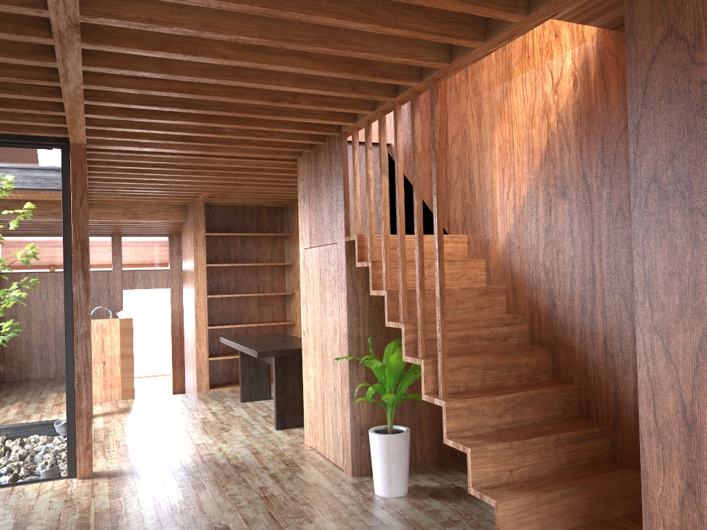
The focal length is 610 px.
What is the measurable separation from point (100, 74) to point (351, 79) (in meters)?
1.25

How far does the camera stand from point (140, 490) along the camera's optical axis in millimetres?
3905

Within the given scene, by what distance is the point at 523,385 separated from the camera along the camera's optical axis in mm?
3311

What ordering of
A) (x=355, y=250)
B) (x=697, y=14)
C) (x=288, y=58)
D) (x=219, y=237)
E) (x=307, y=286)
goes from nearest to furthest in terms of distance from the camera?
(x=697, y=14) → (x=288, y=58) → (x=355, y=250) → (x=307, y=286) → (x=219, y=237)

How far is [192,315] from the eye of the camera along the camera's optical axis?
747cm

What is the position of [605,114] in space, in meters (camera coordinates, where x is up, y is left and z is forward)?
(0.77, -1.21, 3.07)

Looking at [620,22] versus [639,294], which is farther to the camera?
[620,22]

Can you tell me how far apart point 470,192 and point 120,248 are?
6.83 metres

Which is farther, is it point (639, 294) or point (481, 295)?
point (481, 295)

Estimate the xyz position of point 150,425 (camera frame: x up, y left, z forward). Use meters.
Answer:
(-1.46, 1.99, 5.70)

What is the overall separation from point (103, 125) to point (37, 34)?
4.67 feet

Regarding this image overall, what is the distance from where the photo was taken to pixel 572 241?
330 centimetres

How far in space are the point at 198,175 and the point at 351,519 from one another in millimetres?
3471

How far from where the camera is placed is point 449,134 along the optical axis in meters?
4.41

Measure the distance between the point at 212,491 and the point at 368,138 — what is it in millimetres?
2418

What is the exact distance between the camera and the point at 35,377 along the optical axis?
885 centimetres

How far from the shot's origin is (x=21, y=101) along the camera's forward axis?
11.0ft

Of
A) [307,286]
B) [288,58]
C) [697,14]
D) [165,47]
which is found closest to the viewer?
[697,14]

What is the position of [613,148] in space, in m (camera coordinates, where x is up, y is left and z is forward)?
(0.60, -1.24, 3.03)

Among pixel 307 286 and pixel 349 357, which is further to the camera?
pixel 307 286

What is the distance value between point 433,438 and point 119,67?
3054mm

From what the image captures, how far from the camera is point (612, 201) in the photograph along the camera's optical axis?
3040 millimetres

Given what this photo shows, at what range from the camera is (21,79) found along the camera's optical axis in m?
2.88
